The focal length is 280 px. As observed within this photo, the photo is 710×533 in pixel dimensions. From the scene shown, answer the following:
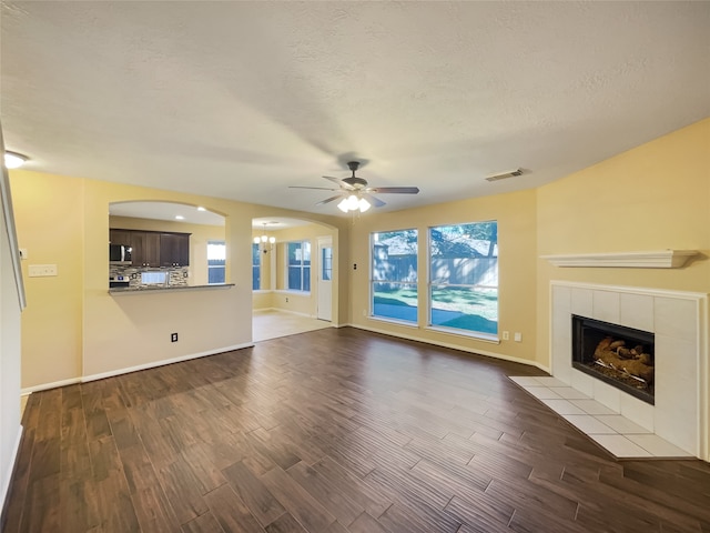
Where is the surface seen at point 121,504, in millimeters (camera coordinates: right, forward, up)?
(-1396, 1680, -1422)

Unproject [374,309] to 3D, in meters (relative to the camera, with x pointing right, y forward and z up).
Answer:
(0.43, 6.25, -0.95)

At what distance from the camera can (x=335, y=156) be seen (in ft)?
8.94

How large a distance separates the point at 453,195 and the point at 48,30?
4304mm

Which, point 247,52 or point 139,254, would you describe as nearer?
point 247,52

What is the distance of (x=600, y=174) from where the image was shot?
2969mm

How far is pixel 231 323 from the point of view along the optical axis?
471 centimetres

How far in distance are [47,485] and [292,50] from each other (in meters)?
3.05

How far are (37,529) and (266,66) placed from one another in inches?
110

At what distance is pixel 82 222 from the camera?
11.4ft

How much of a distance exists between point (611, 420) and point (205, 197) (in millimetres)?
5589

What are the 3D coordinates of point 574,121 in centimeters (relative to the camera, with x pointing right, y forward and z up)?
(164, 211, 109)

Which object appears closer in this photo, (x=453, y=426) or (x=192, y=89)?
(x=192, y=89)

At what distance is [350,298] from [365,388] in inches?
133

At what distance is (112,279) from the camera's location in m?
6.12

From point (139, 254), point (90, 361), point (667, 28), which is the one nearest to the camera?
point (667, 28)

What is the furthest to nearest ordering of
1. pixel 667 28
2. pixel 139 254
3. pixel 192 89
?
1. pixel 139 254
2. pixel 192 89
3. pixel 667 28

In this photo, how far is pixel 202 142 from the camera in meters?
2.46

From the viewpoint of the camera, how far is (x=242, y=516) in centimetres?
160

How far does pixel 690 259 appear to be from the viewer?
86.7 inches

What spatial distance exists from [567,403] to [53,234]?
19.8 feet

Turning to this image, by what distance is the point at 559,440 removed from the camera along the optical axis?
229cm
